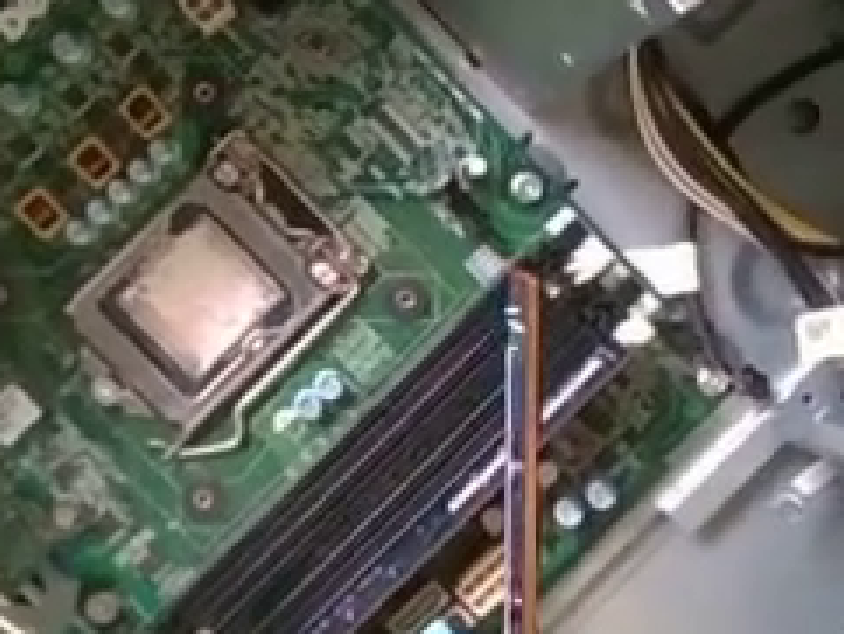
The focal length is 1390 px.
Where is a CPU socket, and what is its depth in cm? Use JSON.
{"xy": [236, 278], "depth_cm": 35.6}
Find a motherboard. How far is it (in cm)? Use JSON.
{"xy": [26, 383], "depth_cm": 35.9}
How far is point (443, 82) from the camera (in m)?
0.363
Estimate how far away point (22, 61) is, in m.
0.354
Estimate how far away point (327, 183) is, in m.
0.362
